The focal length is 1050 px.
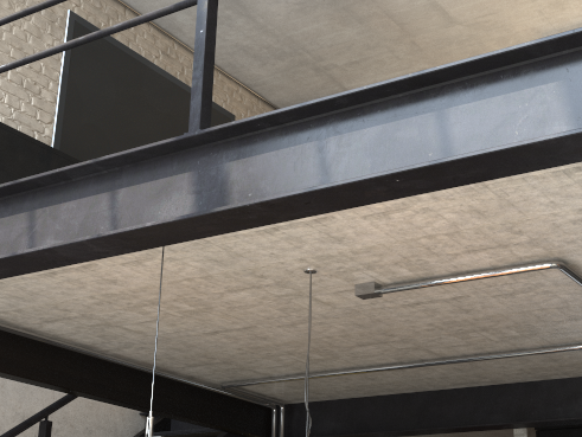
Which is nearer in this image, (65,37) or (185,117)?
(65,37)

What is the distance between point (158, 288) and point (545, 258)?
4.81 ft

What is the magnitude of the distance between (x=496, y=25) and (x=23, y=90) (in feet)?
11.1

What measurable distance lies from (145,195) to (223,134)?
306 mm

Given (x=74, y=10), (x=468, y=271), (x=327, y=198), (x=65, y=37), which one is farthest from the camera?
(x=74, y=10)

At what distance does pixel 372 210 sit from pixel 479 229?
38 centimetres

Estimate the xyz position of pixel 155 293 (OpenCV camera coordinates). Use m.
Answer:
(-0.53, 0.29, 4.12)

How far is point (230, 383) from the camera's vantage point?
566cm

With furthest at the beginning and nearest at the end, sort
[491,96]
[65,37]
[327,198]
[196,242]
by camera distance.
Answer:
[65,37]
[196,242]
[327,198]
[491,96]

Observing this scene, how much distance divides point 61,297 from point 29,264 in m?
1.17

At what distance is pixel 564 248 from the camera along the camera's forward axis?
3.48 metres

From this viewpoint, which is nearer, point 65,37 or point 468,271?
point 468,271

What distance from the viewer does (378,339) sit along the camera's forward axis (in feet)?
15.5

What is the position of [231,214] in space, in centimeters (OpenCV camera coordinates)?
(-15, -1, 263)

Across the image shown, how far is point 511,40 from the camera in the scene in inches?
305

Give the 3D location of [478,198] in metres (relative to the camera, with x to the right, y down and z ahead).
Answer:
(0.55, -0.06, 3.08)

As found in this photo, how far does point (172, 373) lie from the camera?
5.55 m

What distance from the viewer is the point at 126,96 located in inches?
203

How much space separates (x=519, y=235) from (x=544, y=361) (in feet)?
6.10

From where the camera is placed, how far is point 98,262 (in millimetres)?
3762

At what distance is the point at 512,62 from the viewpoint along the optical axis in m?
2.33

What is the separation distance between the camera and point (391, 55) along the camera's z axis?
26.2 ft

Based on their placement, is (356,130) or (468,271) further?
(468,271)
